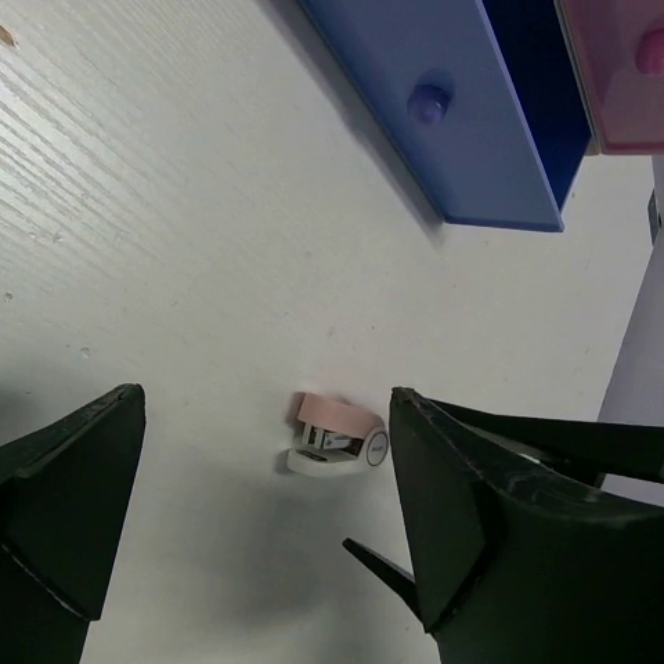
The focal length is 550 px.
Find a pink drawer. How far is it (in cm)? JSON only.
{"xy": [656, 61], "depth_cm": 24.4}
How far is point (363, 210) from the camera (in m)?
0.304
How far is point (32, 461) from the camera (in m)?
0.091
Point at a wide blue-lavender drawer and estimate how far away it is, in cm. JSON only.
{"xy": [468, 83], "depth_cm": 24.4}
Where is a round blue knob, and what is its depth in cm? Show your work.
Location: (428, 103)
Edges: (411, 97), (445, 113)
Span in pixels = sqrt((445 - 411)**2 + (113 - 97)**2) = 38 px
True span ~ 1.8 cm
Depth = focal length * true span / span in pixels = 550 * 1.8 / 38 = 26.1 cm
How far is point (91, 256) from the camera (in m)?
0.198
